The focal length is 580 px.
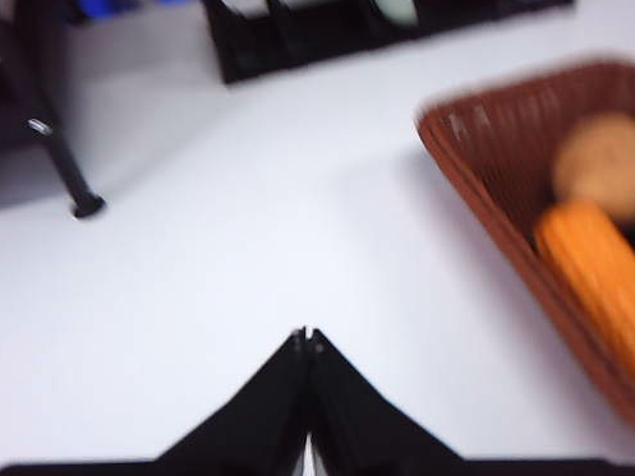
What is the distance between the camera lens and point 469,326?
0.391 m

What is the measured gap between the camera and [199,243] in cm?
46.4

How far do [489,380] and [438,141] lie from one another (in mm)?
170

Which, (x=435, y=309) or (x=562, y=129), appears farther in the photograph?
(x=562, y=129)

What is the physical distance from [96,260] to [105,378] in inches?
4.36

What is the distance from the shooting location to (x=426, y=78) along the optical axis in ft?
1.954

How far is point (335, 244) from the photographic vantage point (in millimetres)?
452

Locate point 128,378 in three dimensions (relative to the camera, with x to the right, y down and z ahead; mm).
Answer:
(-125, 93, 385)

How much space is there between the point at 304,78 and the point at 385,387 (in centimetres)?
36.7

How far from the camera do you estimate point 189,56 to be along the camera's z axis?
2.186 ft

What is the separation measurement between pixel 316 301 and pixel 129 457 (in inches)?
6.13

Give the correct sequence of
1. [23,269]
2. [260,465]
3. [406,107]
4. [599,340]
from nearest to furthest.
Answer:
[260,465]
[599,340]
[23,269]
[406,107]

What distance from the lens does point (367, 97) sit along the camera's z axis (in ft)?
1.910

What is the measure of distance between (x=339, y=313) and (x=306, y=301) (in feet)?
0.086

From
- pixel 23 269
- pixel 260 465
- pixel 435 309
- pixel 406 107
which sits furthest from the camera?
pixel 406 107

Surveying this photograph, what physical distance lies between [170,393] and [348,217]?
19.3 centimetres

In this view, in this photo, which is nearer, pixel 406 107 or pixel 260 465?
pixel 260 465

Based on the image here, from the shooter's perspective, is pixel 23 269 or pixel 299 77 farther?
pixel 299 77

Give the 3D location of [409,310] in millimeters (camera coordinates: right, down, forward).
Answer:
(64, 51, 404)

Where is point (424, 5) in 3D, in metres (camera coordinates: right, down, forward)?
(0.120, -0.260, 0.650)

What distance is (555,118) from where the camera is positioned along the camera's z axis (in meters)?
0.479

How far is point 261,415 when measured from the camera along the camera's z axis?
0.296 ft

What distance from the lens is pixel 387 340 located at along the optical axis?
38.9cm
